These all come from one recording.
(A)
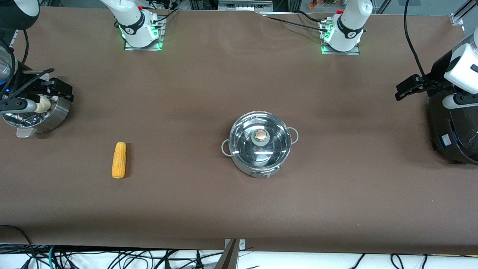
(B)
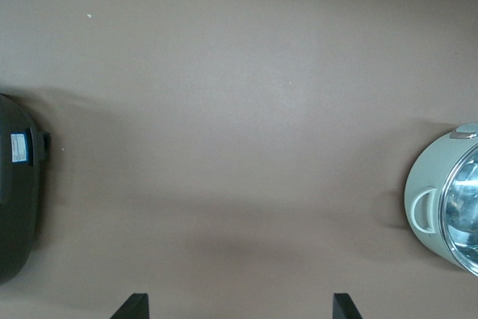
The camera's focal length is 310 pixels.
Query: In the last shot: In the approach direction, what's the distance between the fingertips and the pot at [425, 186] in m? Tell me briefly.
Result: Close to 0.343 metres.
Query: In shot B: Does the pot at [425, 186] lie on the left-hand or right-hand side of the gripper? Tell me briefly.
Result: That's right.
